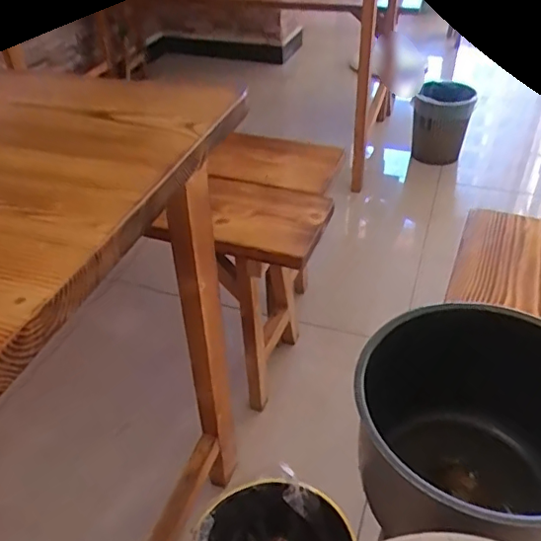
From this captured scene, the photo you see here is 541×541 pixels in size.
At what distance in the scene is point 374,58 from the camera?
1.715 metres

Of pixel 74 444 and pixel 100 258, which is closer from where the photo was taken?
pixel 100 258

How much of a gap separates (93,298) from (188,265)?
822 millimetres

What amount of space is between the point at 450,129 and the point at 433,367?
103.7 centimetres

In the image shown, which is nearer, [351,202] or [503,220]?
[503,220]

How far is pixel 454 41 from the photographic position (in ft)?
7.564

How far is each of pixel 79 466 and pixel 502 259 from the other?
1192mm

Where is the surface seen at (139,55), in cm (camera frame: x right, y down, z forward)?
(-35.2, -57.9, 151.2)

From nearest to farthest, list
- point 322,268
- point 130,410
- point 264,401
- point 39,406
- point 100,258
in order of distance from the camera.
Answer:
1. point 100,258
2. point 264,401
3. point 39,406
4. point 322,268
5. point 130,410

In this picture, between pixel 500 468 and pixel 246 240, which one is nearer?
pixel 500 468

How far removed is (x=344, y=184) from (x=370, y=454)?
3.525ft

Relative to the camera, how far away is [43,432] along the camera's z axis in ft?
4.545

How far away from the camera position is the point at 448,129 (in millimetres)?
1604

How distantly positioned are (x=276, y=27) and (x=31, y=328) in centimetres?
177.9

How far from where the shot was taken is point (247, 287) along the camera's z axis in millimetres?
944

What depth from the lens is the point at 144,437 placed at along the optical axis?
1.660m

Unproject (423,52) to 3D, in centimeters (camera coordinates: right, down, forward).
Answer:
(60.0, -85.7, 220.8)

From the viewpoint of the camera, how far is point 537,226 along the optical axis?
2.986 ft

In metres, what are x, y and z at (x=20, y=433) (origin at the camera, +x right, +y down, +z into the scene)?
(-0.589, 0.384, 1.320)

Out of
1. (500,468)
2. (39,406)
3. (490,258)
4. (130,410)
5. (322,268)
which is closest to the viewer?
(500,468)

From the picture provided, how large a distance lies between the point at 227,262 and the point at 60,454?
33.61 inches

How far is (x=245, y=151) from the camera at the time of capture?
3.206 ft

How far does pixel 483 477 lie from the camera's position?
2.189 feet
